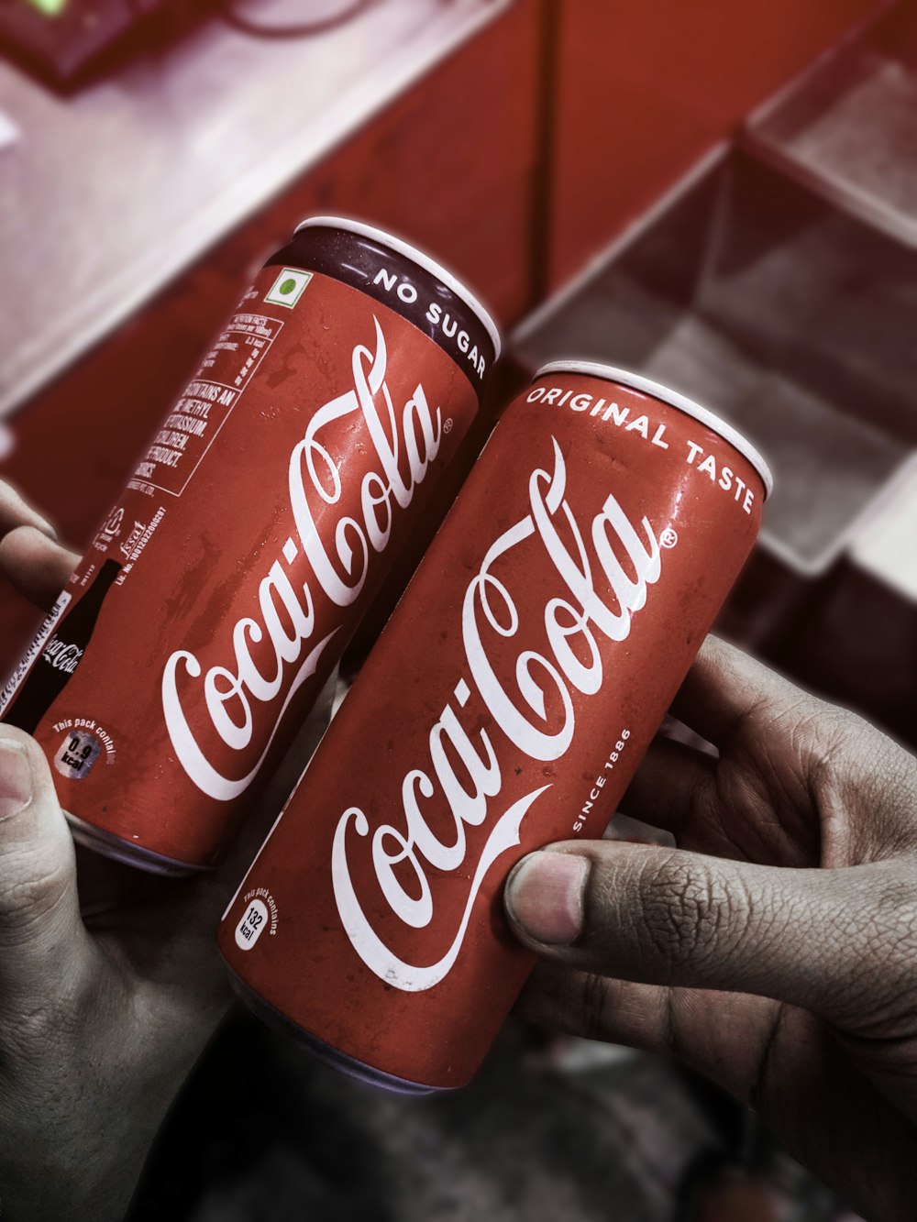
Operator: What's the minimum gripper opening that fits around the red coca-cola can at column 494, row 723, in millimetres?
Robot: That'd be about 55 mm.
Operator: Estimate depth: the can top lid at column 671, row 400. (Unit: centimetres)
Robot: Somewhere near 31 cm.
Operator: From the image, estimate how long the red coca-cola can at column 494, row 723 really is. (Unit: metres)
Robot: Roughly 0.14 m at its longest.
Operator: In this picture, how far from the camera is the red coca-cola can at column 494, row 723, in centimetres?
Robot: Around 30 cm.
